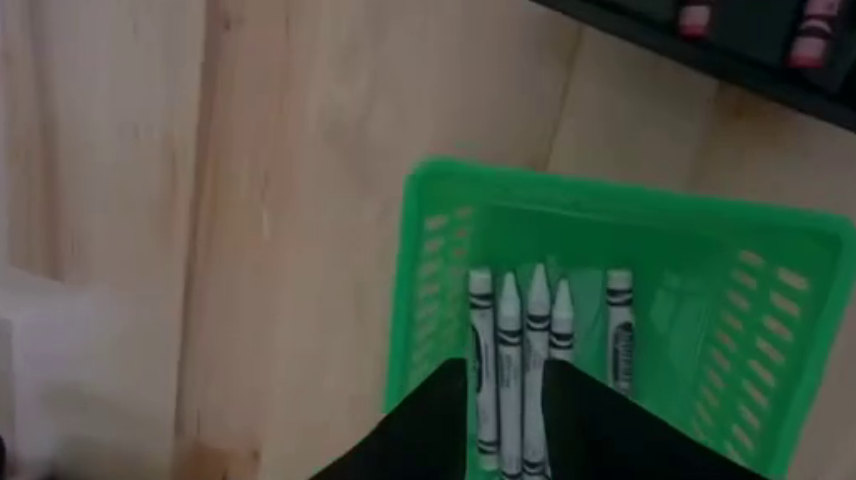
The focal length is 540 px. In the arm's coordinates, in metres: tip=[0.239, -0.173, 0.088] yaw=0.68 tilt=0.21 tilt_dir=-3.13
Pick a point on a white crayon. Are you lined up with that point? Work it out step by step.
White crayon: pixel (482, 313)
Going straight down, the gripper lands at: (529, 291)
Offset right in the image: about -0.017 m
Offset up in the image: about -0.008 m
Image right, in the arm's axes = (cos(yaw), sin(yaw)) = (cos(0.68), sin(0.68)) = (0.778, 0.629)
Image up, in the arm's axes = (-sin(yaw), cos(yaw)) = (-0.629, 0.778)
Move = offset right * image right + offset up * image up = -0.017 * (0.778, 0.629) + (-0.008) * (-0.629, 0.778) = (-0.008, -0.017) m
Target = tip + move = (0.239, -0.173) + (-0.008, -0.017) = (0.231, -0.190) m
Length of the move = sqrt((-0.008)^2 + (-0.017)^2) = 0.019 m
Lined up (within 0.02 m)? 0.019 < 0.02, so yes
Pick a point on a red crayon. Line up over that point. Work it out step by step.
Red crayon: pixel (815, 47)
Going straight down, the gripper lands at: (529, 291)
Offset right in the image: about 0.084 m
Offset up in the image: about 0.079 m
Image right, in the arm's axes = (cos(yaw), sin(yaw)) = (cos(0.68), sin(0.68)) = (0.778, 0.629)
Image up, in the arm's axes = (-sin(yaw), cos(yaw)) = (-0.629, 0.778)
Move = offset right * image right + offset up * image up = 0.084 * (0.778, 0.629) + 0.079 * (-0.629, 0.778) = (0.016, 0.114) m
Target = tip + move = (0.239, -0.173) + (0.016, 0.114) = (0.255, -0.059) m
Length of the move = sqrt(0.016^2 + 0.114^2) = 0.115 m
Lined up before the move (within 0.02 m)? 0.115 >= 0.02, so no
